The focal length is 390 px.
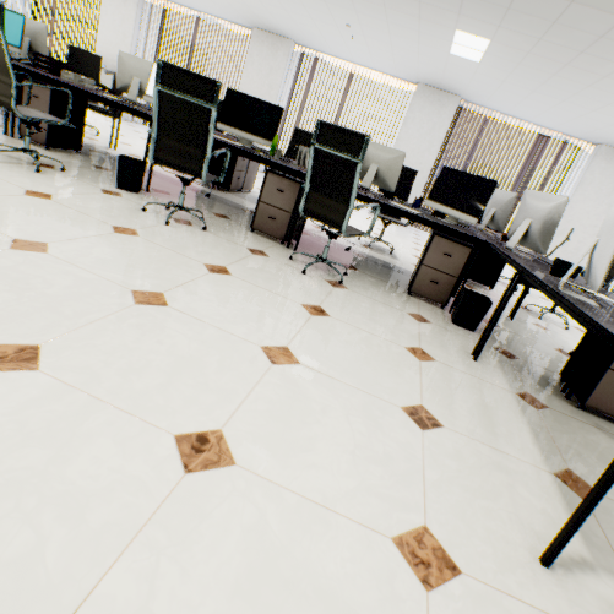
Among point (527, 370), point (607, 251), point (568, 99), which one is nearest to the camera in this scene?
point (607, 251)

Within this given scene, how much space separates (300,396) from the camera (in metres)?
1.72

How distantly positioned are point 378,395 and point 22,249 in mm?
2001

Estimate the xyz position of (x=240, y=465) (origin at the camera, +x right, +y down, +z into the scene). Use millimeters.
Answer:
(-209, 503, 1279)

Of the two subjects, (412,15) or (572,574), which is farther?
(412,15)

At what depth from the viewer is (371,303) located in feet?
10.5

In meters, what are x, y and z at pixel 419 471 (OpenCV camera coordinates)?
(0.44, 0.63, 1.52)

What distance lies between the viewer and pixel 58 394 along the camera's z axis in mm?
1312

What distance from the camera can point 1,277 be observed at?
1.82 metres

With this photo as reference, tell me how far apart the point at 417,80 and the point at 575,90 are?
11.5 feet

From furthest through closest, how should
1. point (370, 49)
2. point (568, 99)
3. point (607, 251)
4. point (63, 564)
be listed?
point (370, 49)
point (568, 99)
point (607, 251)
point (63, 564)

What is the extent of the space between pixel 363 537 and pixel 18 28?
21.1 feet

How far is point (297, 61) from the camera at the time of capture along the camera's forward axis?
943 cm

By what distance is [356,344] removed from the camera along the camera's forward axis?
2.38 meters

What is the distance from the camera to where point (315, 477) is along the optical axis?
133 cm

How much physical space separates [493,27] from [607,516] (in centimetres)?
531

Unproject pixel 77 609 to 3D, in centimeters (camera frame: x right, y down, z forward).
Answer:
(-46, 60, 83)

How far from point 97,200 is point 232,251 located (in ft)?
4.00

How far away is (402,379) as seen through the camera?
2165 millimetres

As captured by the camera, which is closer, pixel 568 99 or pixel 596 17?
pixel 596 17

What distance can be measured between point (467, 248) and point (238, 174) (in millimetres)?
3581

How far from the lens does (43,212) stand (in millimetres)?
2689

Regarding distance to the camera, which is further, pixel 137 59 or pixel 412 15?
pixel 412 15
